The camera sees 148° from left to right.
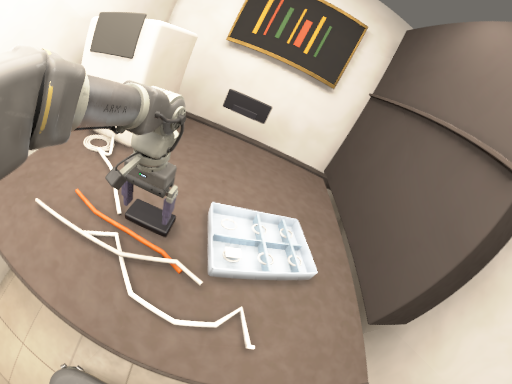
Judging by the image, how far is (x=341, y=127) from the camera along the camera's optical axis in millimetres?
1671

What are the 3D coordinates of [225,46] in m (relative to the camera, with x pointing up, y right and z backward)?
(1.254, -0.263, -1.372)

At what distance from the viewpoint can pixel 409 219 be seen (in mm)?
629

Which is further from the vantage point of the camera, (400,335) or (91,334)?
(400,335)

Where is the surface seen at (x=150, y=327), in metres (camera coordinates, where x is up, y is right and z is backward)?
(-0.325, -0.253, -0.349)

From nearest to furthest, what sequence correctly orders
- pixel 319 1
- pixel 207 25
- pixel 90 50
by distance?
pixel 90 50
pixel 319 1
pixel 207 25

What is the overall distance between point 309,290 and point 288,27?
5.714 ft

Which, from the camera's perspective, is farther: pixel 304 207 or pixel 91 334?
pixel 304 207

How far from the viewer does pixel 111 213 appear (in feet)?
1.735

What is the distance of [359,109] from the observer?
1546 millimetres

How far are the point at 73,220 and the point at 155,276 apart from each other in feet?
1.090

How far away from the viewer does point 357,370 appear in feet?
1.350

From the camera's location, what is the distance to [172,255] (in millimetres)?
535

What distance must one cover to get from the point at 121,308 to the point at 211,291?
0.256 m

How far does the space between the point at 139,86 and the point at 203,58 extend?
5.528 feet

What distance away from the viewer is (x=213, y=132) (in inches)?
51.87

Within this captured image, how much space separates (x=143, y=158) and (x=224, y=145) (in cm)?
97.5

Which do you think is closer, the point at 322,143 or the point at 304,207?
the point at 304,207

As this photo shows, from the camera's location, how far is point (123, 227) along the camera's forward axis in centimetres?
50.3

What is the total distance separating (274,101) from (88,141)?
1.455 meters

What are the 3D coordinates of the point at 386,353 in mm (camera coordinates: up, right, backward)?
(-1137, 919, -840)

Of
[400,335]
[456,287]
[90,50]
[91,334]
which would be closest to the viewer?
[91,334]

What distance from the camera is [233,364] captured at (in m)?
0.357
